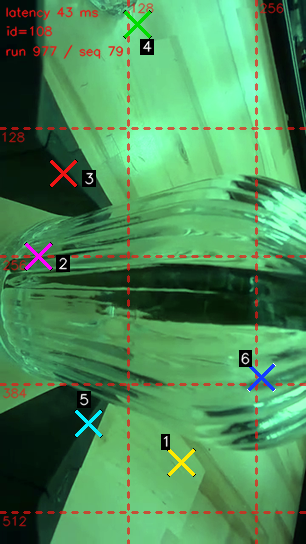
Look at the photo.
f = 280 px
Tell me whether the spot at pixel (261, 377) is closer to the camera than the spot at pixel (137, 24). yes
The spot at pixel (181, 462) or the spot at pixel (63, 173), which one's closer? the spot at pixel (63, 173)
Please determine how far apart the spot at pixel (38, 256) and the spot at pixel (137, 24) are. 165 mm
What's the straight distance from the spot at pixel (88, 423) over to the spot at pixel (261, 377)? 53 mm
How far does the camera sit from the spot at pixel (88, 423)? 80 mm
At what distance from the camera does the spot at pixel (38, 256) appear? 82 mm
